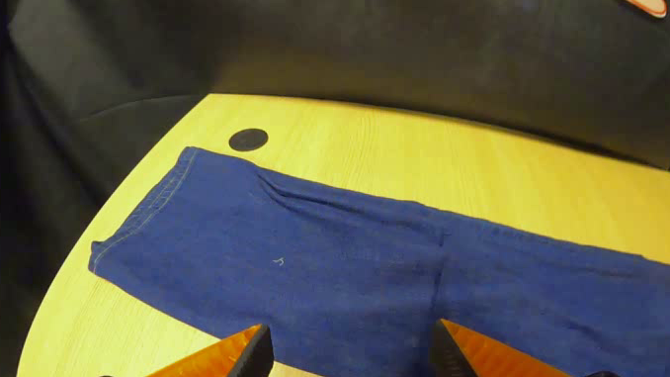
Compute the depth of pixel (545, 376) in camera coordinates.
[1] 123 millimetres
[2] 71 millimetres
2
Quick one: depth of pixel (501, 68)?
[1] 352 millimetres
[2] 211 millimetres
1
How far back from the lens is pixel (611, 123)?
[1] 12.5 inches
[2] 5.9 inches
1
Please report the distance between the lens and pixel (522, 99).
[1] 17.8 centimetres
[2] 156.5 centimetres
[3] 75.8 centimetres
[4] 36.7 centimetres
4
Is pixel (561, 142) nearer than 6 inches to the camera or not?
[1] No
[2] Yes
1
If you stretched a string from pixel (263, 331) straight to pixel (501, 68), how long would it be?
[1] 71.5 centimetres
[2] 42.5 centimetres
2
